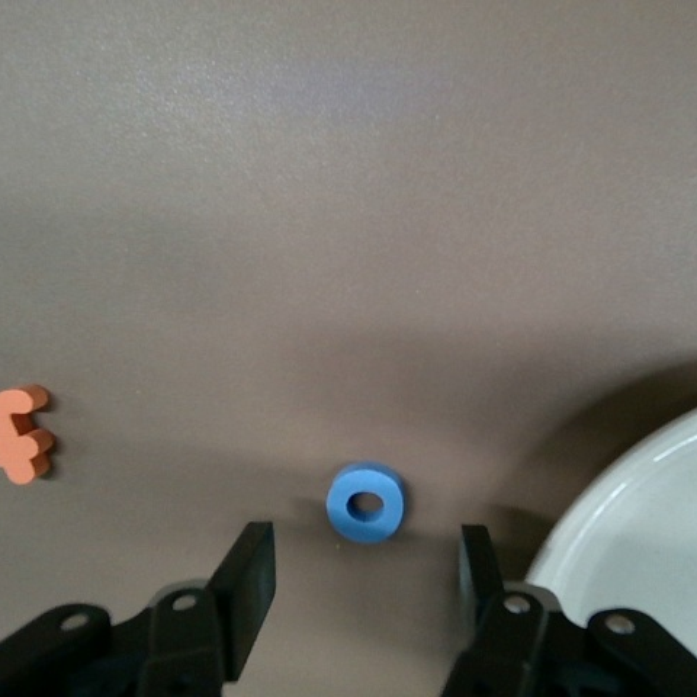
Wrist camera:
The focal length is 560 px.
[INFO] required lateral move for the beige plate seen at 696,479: Right.
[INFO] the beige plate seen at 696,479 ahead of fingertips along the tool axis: 1.3 cm.
